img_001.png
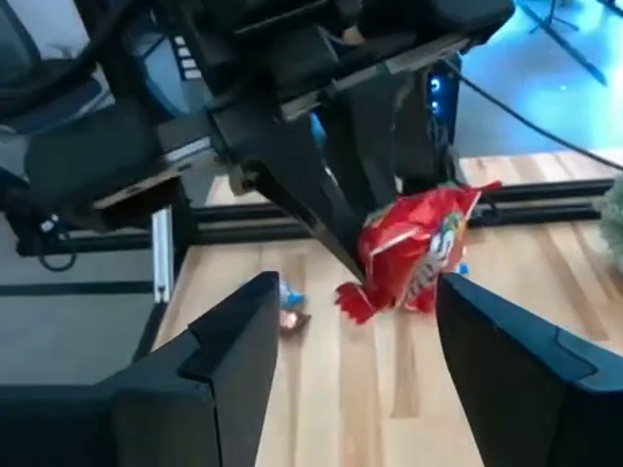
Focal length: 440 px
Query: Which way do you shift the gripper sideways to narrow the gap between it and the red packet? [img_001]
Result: Right
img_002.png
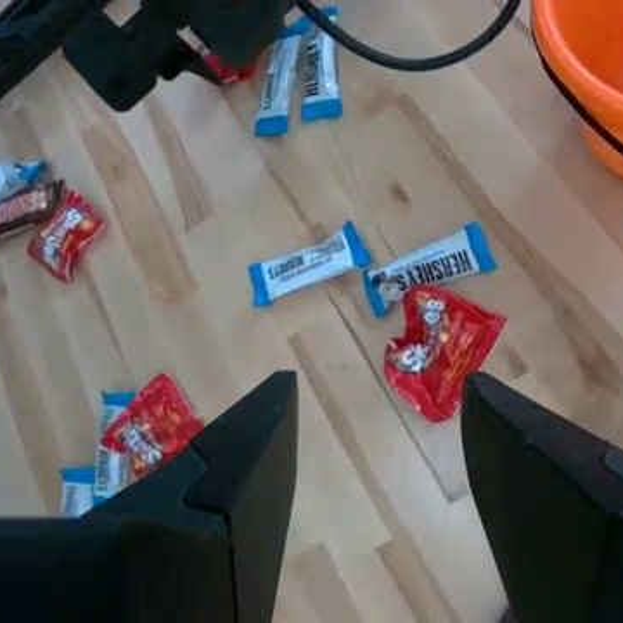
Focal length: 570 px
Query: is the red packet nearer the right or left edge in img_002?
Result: Right
